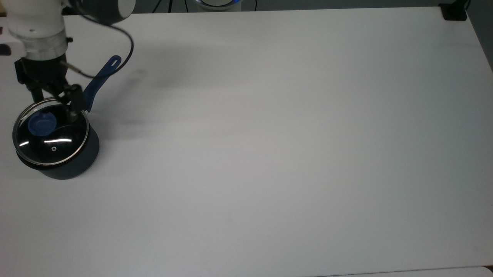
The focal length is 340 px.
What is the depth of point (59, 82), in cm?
65.8
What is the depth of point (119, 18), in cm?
60.4
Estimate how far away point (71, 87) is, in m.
0.665
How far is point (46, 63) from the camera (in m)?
0.611
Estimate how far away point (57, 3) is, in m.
0.554
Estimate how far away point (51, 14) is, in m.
0.552
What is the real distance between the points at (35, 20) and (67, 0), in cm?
7.3
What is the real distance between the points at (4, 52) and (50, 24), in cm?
9.6
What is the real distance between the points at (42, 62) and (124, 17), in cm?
16.7
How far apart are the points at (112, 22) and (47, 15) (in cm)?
10.1
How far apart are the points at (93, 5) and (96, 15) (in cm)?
2.1
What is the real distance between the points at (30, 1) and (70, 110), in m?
0.242
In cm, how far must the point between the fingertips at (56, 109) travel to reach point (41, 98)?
4.3
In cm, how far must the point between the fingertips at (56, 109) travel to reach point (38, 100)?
4.3
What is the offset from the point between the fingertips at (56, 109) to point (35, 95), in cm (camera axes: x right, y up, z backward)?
-3.4, 2.9, 1.6
